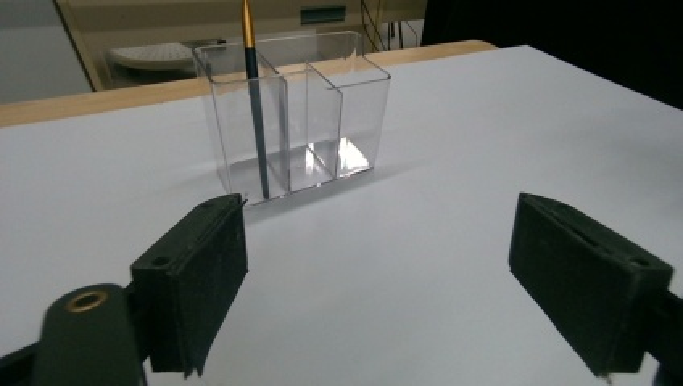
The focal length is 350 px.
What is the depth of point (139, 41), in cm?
120.8
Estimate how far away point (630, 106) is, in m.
0.451
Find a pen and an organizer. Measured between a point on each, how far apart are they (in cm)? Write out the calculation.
Pen: pixel (247, 28), depth ≈ 23.9 cm
Organizer: pixel (322, 86), depth ≈ 23.0 cm
Gap in the image plane ≈ 6.8 cm
Depth gap = 23.9 − 23.0 = 0.9 cm
Straight-line distance = √(gap in the image plane² + depth gap²) = √(6.8² + 0.9²) = 6.9 cm
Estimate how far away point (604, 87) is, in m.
0.495
